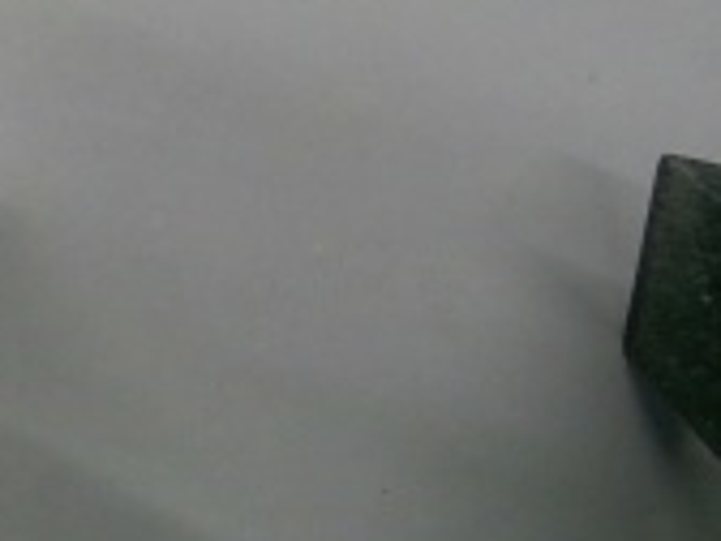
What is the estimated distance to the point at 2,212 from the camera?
0.14 m

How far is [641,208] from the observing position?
0.16m

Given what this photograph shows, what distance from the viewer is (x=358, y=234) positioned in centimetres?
14.9

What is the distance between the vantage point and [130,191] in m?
0.14

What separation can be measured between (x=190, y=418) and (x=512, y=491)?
0.152 feet

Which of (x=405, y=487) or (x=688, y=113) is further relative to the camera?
(x=688, y=113)

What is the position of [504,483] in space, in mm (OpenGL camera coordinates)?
(19, -30, -141)

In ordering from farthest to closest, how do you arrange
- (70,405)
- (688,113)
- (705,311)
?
(688,113) → (70,405) → (705,311)

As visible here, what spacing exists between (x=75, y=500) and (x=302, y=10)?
0.09 metres

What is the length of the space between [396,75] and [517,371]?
5.2 centimetres

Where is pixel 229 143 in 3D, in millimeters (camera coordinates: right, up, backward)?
(-21, 21, -150)

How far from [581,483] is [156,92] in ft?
0.29

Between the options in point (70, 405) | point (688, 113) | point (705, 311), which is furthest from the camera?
point (688, 113)

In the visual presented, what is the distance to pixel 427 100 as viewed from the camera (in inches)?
6.28

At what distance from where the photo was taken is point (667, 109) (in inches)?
6.62

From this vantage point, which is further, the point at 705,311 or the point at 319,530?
the point at 319,530

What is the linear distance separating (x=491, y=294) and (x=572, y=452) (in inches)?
0.99

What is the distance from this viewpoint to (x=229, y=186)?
0.483 ft

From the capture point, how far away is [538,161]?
6.29 inches

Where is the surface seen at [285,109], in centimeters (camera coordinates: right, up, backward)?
(-1.3, 2.7, -15.4)

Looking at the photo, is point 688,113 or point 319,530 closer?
point 319,530

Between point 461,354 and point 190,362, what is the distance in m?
0.04

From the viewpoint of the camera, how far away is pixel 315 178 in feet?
0.49
